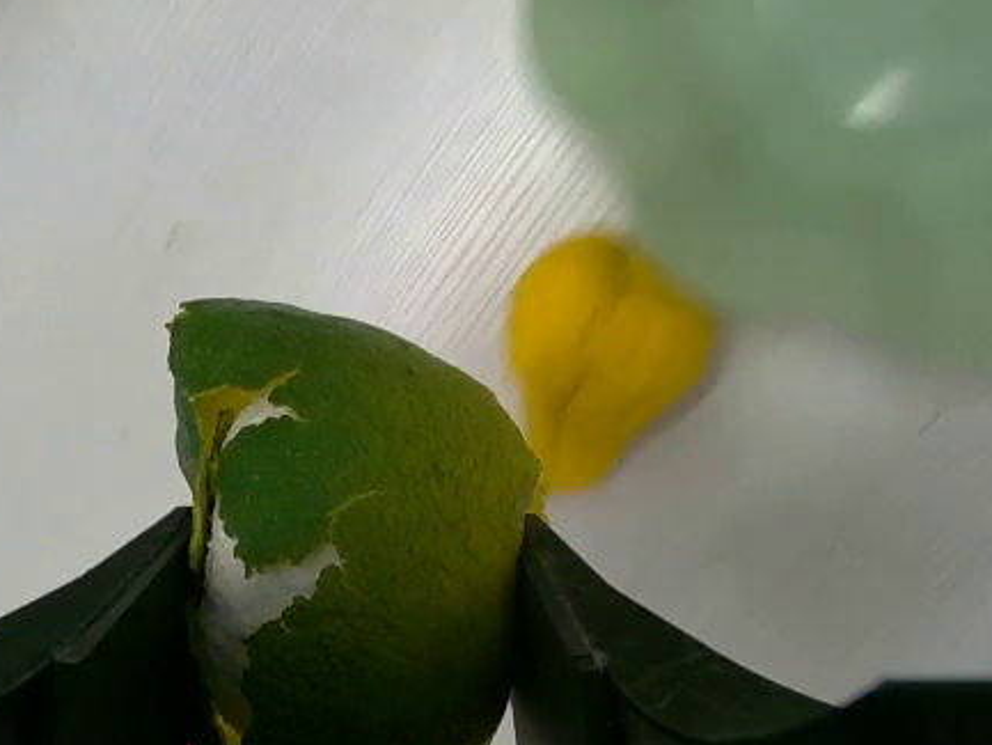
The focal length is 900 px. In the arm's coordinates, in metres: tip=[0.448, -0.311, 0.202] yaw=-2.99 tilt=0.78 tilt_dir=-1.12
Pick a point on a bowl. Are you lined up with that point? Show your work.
Bowl: pixel (864, 102)
Going straight down, the gripper lands at: (355, 531)
Offset right in the image ≈ 0.104 m
Offset up in the image ≈ 0.099 m
Image right, in the arm's axes = (cos(yaw), sin(yaw)) = (cos(-2.99), sin(-2.99)) = (-0.989, -0.151)
Image up, in the arm's axes = (-sin(yaw), cos(yaw)) = (0.151, -0.989)
Move = offset right × image right + offset up × image up = 0.104 × (-0.989, -0.151) + 0.099 × (0.151, -0.989) = (-0.088, -0.114) m
New position = tip + move = (0.448, -0.311) + (-0.088, -0.114) = (0.360, -0.425) m
Distance to move = √((-0.088)² + (-0.114)²) = 0.144 m
Lined up (within 0.02 m)? 0.144 ≥ 0.02, so no
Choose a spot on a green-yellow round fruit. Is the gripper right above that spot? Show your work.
Green-yellow round fruit: pixel (349, 606)
Going straight down, the gripper lands at: (355, 531)
Offset right in the image ≈ 0.014 m
Offset up in the image ≈ 0.003 m
Image right, in the arm's axes = (cos(yaw), sin(yaw)) = (cos(-2.99), sin(-2.99)) = (-0.989, -0.151)
Image up, in the arm's axes = (-sin(yaw), cos(yaw)) = (0.151, -0.989)
Move = offset right × image right + offset up × image up = 0.014 × (-0.989, -0.151) + 0.003 × (0.151, -0.989) = (-0.013, -0.005) m
New position = tip + move = (0.448, -0.311) + (-0.013, -0.005) = (0.435, -0.316) m
Distance to move = √((-0.013)² + (-0.005)²) = 0.014 m
Lined up (within 0.02 m)? 0.014 < 0.02, so yes
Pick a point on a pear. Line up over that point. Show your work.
Pear: pixel (596, 354)
Going straight down, the gripper lands at: (355, 531)
Offset right in the image ≈ 0.029 m
Offset up in the image ≈ 0.023 m
Image right, in the arm's axes = (cos(yaw), sin(yaw)) = (cos(-2.99), sin(-2.99)) = (-0.989, -0.151)
Image up, in the arm's axes = (-sin(yaw), cos(yaw)) = (0.151, -0.989)
Move = offset right × image right + offset up × image up = 0.029 × (-0.989, -0.151) + 0.023 × (0.151, -0.989) = (-0.025, -0.027) m
New position = tip + move = (0.448, -0.311) + (-0.025, -0.027) = (0.423, -0.338) m
Distance to move = √((-0.025)² + (-0.027)²) = 0.037 m
Lined up to begin with (within 0.02 m)? 0.037 ≥ 0.02, so no
